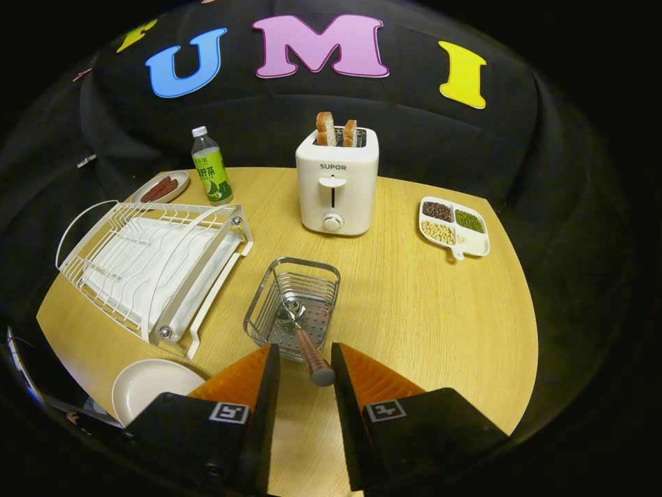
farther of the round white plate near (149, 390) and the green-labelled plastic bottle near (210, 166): the green-labelled plastic bottle
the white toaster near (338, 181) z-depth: 0.31 m
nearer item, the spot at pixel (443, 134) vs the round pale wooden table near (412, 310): the round pale wooden table near (412, 310)
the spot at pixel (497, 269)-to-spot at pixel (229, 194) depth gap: 0.13 m
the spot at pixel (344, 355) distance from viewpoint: 0.12 m
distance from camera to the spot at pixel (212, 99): 0.47 m
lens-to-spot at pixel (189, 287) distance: 0.23 m
